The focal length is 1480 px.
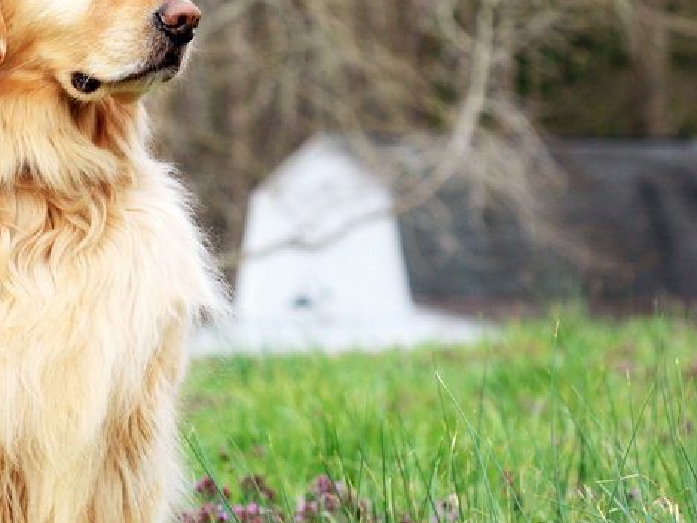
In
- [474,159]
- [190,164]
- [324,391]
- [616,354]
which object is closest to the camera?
[324,391]

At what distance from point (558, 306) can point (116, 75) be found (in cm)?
435

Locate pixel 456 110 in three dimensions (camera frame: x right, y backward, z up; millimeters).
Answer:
(962, -13378, 1345)

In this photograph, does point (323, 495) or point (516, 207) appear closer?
point (323, 495)

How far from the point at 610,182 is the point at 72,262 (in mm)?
17537

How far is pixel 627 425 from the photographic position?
444 centimetres

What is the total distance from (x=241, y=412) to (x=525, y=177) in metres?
8.43

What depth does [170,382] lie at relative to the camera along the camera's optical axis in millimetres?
3113

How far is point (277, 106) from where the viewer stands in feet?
52.9

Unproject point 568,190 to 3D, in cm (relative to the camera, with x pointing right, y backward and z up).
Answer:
(285, -1954, 91)

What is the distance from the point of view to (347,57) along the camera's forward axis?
12.2m

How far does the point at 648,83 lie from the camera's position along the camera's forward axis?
27831 mm

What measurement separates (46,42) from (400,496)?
1650mm

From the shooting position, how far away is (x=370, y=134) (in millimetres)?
15312

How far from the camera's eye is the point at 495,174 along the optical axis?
11805 millimetres

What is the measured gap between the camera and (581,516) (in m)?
3.37

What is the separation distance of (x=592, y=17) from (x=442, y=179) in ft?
22.3

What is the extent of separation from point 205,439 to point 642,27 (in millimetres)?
15815

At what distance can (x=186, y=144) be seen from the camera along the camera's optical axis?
43.9 feet

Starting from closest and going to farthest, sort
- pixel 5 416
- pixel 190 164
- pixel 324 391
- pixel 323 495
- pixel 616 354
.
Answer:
pixel 5 416 < pixel 323 495 < pixel 324 391 < pixel 616 354 < pixel 190 164

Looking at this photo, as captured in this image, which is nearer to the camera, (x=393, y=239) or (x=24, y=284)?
(x=24, y=284)

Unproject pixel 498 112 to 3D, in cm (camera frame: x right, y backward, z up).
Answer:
(119, -1199, 119)
